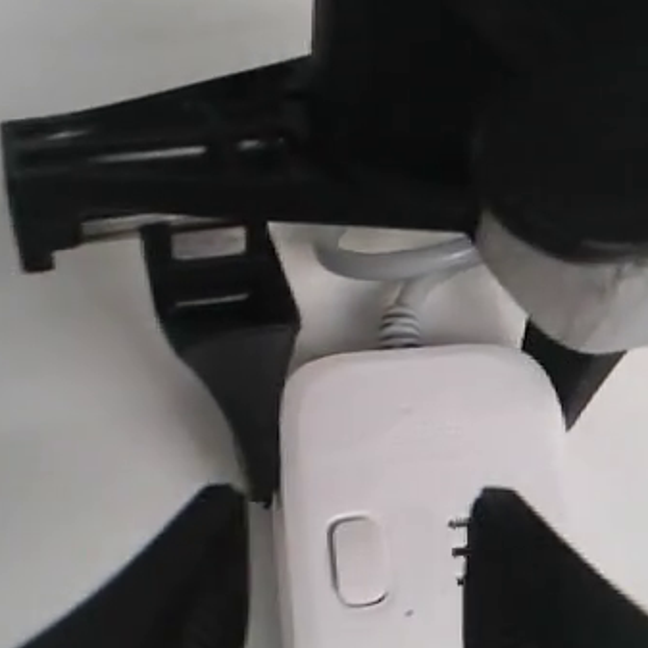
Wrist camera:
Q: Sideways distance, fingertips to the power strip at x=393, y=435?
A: 1.1cm to the right
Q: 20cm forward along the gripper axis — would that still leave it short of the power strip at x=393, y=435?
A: no
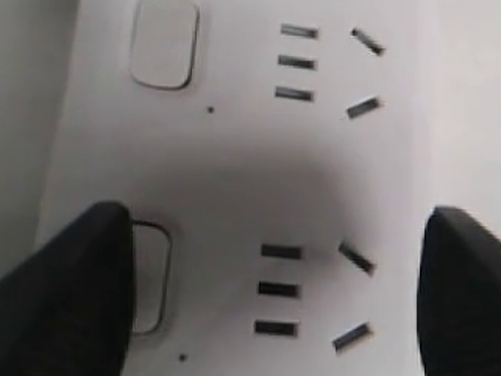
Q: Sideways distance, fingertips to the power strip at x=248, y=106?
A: 0.5cm to the left
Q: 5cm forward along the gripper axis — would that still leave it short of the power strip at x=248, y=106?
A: no
